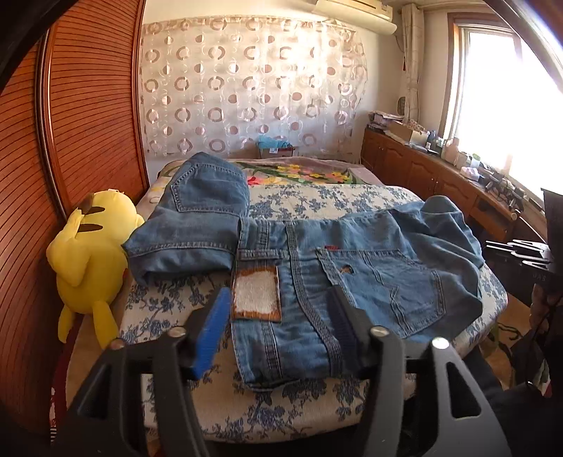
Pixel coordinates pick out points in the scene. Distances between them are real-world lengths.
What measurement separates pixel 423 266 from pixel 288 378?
25.4cm

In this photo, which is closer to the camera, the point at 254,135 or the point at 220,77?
the point at 220,77

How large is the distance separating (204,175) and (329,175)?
3.623 ft

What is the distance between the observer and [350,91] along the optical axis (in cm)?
178.9

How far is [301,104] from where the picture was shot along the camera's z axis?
6.080ft

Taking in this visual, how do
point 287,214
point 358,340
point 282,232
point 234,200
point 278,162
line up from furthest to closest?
point 278,162
point 287,214
point 234,200
point 282,232
point 358,340

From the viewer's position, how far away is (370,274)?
0.868 feet

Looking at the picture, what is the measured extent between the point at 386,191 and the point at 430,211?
160 mm

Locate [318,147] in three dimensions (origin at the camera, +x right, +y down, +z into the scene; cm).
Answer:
(41.1, -91.2, 213.1)

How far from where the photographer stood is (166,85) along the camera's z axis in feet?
4.740

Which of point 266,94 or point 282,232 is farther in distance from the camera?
point 266,94

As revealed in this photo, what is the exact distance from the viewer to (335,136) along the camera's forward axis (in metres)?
2.072

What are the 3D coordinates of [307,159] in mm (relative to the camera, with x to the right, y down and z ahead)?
(188, -518, 1436)

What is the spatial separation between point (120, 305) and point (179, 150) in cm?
186.8

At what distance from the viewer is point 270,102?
1.803m

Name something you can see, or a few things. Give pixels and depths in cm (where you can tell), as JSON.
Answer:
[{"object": "blue denim pants", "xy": [316, 267], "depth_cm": 27.4}, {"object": "wooden louvred wardrobe doors", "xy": [88, 105]}, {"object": "whole yellow plush toy", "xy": [88, 253]}, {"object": "bright window", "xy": [503, 98]}, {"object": "long wooden cabinet", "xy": [440, 175], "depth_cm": 125.5}]

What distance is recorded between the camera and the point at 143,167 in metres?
1.066

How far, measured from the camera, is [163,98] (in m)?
1.511
